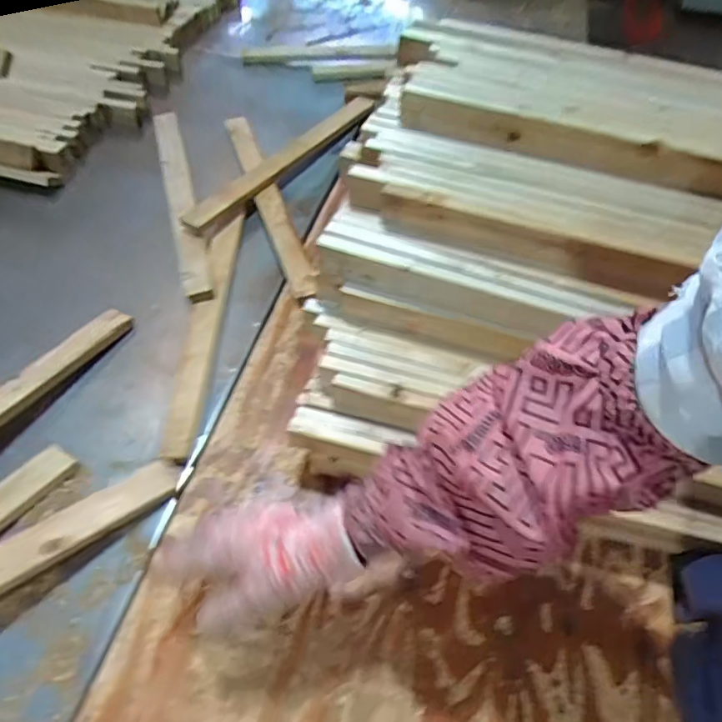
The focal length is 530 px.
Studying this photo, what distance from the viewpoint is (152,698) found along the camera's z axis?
0.457 m

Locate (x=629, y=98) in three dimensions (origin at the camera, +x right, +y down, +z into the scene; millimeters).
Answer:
(281, -274, 555)

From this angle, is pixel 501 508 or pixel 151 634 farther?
pixel 151 634

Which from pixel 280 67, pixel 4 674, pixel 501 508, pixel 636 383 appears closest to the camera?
pixel 636 383

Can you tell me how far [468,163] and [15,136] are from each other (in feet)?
2.540

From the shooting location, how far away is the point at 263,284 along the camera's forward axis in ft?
2.496

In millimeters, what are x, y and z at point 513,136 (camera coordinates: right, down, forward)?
(161, -236, 558)

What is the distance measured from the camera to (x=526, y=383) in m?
0.349

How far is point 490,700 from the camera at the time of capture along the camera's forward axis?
0.474m

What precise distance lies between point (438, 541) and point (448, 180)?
0.344 metres

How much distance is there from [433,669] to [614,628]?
0.599ft

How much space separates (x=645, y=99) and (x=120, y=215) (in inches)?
30.81

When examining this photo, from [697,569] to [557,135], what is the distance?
444 mm

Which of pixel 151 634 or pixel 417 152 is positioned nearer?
pixel 151 634

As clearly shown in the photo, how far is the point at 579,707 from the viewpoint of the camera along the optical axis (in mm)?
473

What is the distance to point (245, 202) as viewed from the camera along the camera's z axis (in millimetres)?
853

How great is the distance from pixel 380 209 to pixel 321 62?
3.370 ft

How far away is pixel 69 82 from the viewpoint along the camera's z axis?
1053mm

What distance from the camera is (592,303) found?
49.0 cm

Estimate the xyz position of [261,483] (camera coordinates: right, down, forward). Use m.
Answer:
(-0.109, 0.134, 0.580)

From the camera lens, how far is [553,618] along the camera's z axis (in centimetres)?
51.5

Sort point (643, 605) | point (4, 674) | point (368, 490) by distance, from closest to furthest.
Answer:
1. point (368, 490)
2. point (4, 674)
3. point (643, 605)

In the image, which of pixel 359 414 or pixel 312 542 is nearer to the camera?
pixel 312 542
